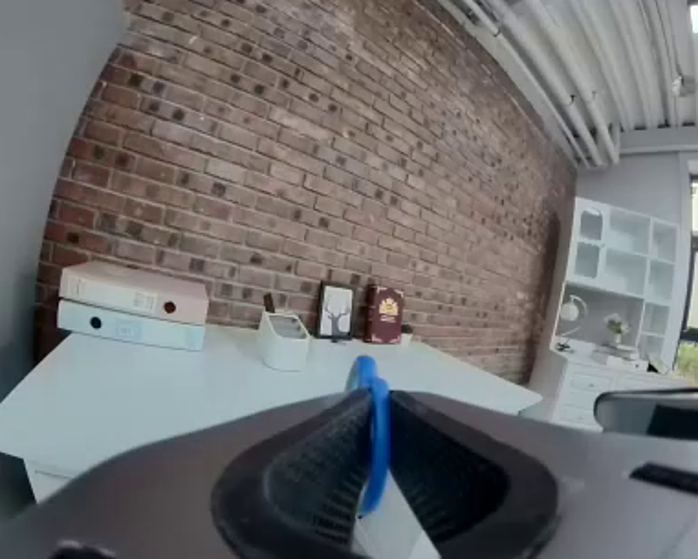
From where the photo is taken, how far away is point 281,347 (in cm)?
63.5

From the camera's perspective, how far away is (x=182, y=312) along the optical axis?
578mm

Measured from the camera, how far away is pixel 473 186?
137.9cm

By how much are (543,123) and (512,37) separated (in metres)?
0.92

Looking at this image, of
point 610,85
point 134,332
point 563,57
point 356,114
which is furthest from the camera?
point 610,85

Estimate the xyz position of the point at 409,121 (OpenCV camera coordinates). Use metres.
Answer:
(0.261, -0.704, 1.098)

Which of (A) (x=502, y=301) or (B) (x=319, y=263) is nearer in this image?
(B) (x=319, y=263)

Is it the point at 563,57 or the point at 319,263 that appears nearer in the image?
the point at 319,263

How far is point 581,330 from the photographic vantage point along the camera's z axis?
5.678 ft

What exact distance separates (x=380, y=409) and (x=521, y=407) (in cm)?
77.6

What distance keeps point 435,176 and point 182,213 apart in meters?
1.06

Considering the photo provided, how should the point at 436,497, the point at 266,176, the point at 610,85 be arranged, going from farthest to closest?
the point at 610,85 > the point at 266,176 > the point at 436,497

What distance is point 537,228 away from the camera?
1858 millimetres

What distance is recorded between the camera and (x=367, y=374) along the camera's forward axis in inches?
4.98

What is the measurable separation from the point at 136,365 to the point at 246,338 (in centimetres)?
36.0

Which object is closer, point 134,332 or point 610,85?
point 134,332

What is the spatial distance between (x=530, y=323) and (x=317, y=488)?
2.44m

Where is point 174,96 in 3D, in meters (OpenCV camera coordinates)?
(-0.537, -0.533, 0.666)

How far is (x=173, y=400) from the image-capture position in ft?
1.34

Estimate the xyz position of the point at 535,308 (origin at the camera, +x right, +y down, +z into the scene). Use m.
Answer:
(1.553, 0.273, 2.020)

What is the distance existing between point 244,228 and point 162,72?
55.5 cm

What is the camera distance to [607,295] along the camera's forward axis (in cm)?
167.0

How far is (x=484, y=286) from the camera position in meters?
1.55
